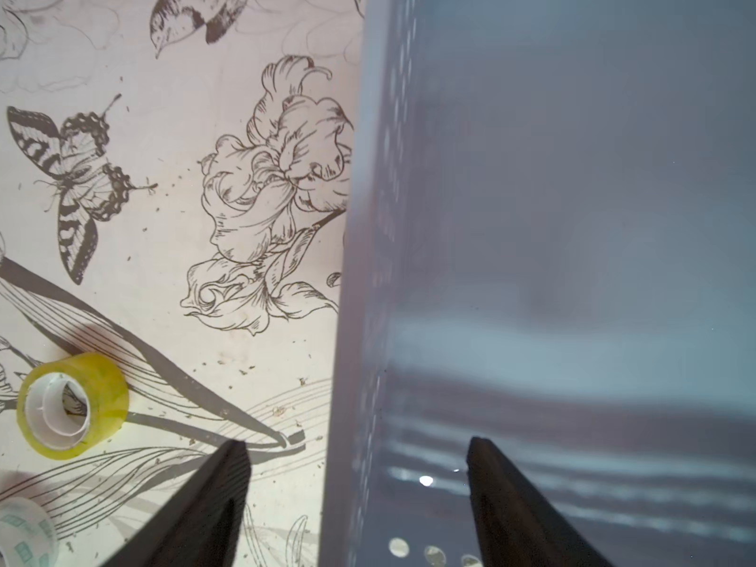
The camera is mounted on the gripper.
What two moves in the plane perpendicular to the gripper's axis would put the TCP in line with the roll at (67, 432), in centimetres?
left 14.7cm / down 4.9cm
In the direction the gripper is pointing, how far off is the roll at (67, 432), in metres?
0.048m
